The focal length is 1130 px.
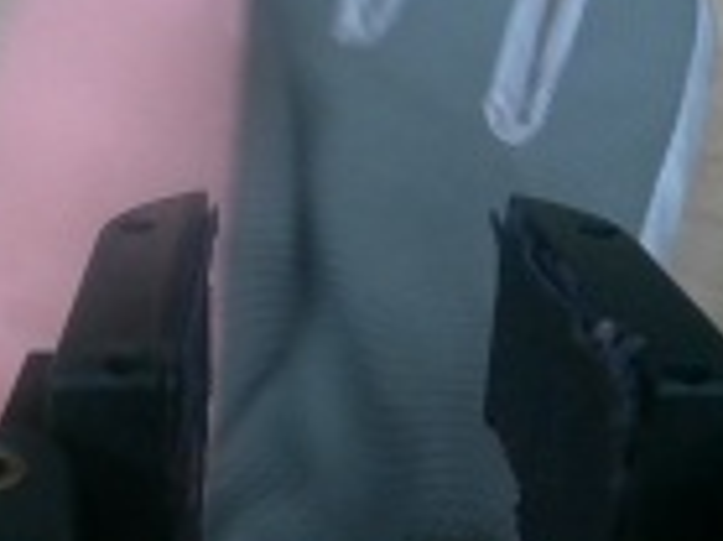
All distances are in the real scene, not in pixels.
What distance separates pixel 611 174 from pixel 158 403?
0.13m

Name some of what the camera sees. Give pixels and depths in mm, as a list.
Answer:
- grey-palmed glove [366,143]: 189 mm

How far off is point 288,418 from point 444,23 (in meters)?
0.08

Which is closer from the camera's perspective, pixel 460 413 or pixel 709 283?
pixel 460 413

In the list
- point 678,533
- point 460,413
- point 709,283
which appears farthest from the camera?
point 709,283

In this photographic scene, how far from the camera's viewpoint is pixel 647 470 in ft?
0.24

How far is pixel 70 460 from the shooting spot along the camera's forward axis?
7.1 centimetres

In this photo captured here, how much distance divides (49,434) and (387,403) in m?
0.10

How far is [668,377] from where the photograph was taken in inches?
2.95

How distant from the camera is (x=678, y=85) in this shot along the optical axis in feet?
0.65

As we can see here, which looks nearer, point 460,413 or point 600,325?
point 600,325

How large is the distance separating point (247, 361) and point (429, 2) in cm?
7.6

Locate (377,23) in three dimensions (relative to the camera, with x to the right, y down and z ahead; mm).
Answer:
(2, -44, 201)

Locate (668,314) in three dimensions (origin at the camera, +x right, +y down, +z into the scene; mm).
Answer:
(21, 3, 82)

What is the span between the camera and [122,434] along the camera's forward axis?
0.235ft

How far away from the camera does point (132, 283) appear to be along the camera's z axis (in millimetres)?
84

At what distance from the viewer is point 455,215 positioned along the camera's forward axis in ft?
0.60

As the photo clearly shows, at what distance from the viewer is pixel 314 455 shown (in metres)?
0.16
